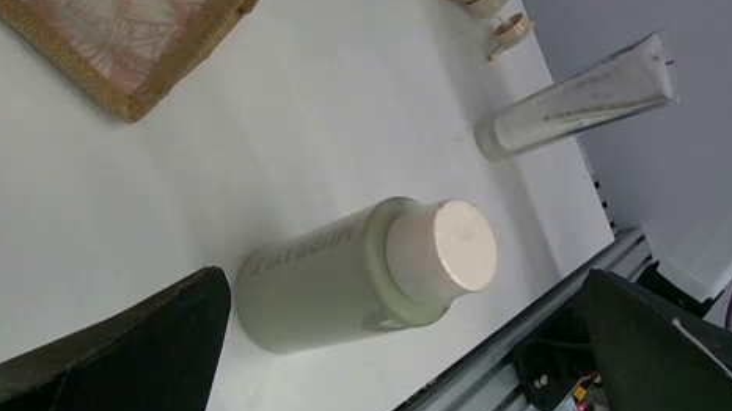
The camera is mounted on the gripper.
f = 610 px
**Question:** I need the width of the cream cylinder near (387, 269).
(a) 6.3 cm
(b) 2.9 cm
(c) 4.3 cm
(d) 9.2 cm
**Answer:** (a) 6.3 cm

